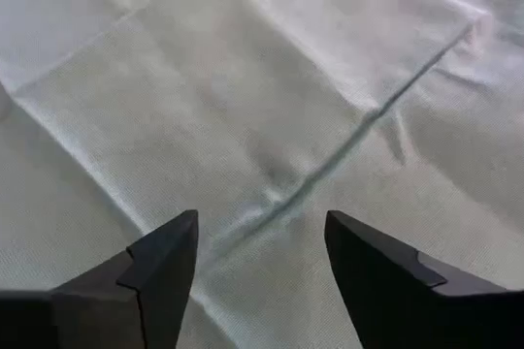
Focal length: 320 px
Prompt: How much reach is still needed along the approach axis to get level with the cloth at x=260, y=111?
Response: about 4.9 centimeters

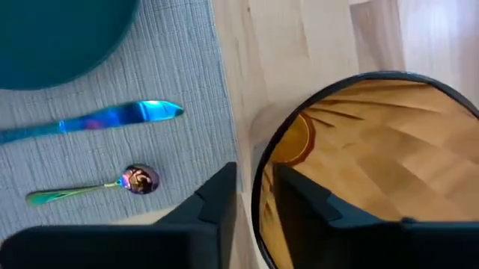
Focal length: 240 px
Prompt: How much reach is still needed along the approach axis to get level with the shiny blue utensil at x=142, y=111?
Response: about 12.5 centimeters

